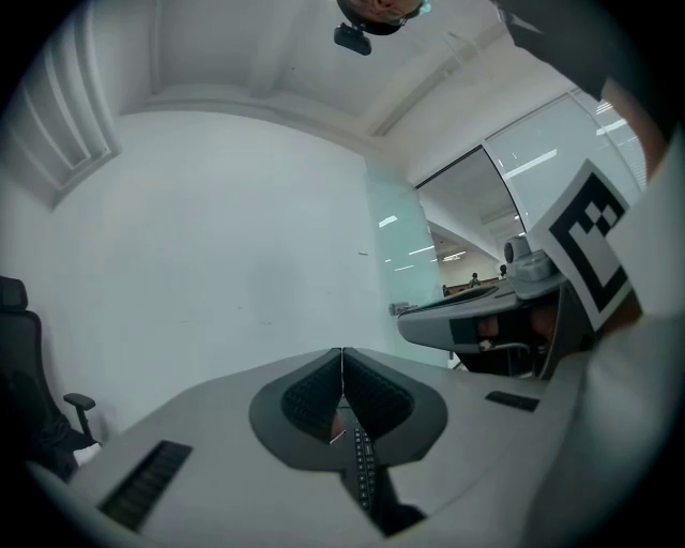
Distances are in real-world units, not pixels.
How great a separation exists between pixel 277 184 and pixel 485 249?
524.1 centimetres

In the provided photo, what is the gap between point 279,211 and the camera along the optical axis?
90.0cm

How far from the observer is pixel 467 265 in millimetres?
5077

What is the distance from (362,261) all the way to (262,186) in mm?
823

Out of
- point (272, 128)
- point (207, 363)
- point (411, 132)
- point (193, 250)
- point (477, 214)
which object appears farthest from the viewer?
point (477, 214)

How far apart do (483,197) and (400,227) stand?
354.8 centimetres

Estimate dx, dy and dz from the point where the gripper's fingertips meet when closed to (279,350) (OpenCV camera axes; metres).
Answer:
(-0.326, 0.347, 0.636)

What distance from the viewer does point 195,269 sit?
613mm

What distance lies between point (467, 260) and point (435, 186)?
4129 millimetres

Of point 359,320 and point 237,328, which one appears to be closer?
point 237,328

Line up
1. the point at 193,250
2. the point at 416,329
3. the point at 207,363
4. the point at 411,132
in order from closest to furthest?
the point at 416,329
the point at 207,363
the point at 193,250
the point at 411,132

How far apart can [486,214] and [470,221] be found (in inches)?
51.83

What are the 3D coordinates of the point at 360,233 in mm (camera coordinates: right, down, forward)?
(133, -288, 1190)

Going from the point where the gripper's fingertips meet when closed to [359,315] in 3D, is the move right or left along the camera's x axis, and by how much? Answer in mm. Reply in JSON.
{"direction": "right", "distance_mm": 101}

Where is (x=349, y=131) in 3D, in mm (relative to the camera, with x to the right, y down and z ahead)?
(95, -1917, 1783)

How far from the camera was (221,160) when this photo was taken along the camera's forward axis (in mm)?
745

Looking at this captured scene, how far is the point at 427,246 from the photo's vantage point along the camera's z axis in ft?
5.444

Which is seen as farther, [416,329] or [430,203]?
[430,203]

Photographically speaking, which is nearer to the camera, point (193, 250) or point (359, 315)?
point (193, 250)

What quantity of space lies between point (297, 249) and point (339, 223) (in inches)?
15.17

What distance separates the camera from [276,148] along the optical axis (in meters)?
0.970

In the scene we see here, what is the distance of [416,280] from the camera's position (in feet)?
4.676

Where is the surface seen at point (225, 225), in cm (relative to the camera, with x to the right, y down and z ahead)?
(-61.3, -24.6, 72.2)

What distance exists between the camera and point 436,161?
4.921ft

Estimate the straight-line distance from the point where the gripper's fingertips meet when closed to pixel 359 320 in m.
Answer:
0.958

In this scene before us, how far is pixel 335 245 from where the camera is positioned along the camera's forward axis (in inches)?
41.50

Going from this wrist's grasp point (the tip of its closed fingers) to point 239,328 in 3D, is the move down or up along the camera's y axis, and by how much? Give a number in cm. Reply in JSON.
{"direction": "down", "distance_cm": 21.4}
